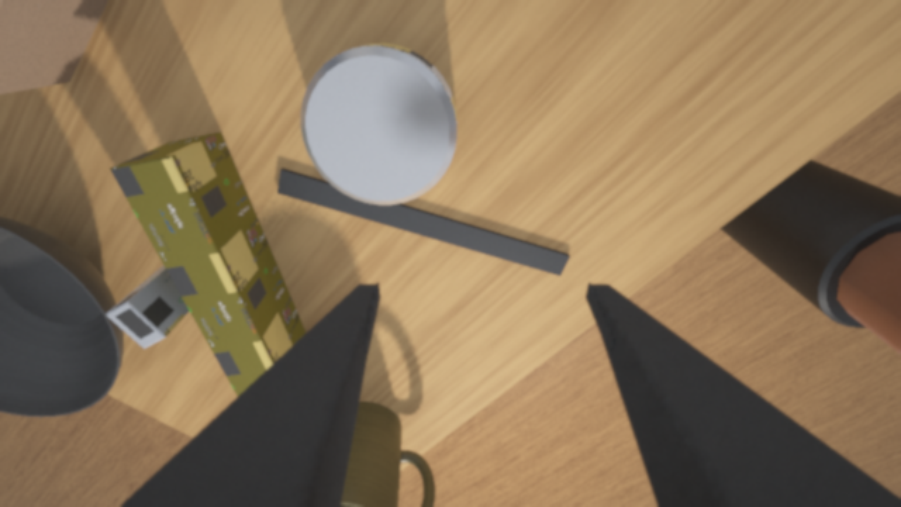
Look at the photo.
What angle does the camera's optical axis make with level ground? 62°
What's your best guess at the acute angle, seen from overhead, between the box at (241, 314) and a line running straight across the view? 79°
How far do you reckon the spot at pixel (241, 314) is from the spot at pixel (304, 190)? 86 millimetres
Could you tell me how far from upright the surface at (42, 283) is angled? 90°
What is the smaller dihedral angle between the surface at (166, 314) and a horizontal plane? 90°
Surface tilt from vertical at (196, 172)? 0°
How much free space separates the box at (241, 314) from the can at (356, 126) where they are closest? 59 millimetres
